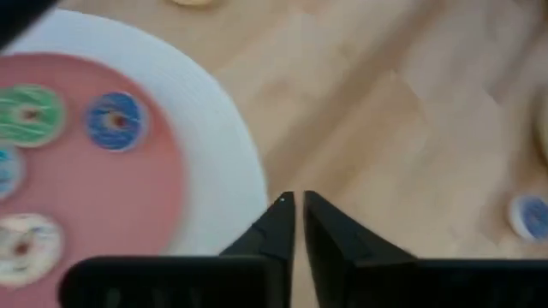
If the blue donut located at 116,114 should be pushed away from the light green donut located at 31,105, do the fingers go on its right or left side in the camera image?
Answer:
Left.
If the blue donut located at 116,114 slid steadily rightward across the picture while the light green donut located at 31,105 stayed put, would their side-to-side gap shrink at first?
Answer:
No.
